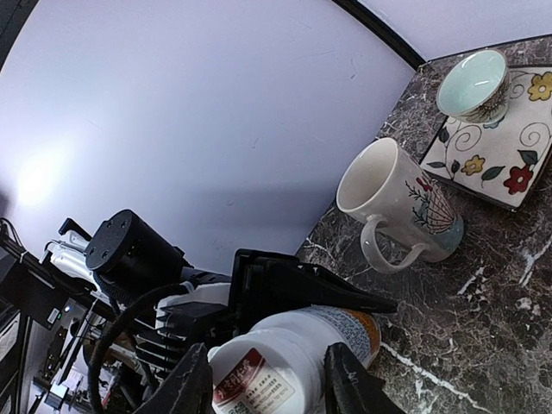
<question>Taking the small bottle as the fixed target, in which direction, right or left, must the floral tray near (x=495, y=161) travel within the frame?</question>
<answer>left</answer>
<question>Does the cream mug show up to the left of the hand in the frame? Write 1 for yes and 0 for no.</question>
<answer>0</answer>
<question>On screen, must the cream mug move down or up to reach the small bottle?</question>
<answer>down</answer>
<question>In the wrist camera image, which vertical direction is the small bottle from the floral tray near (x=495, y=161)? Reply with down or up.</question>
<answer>down</answer>
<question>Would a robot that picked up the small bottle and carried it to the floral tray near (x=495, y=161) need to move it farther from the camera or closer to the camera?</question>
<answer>farther</answer>
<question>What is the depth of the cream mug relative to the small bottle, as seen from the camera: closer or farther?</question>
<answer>farther</answer>
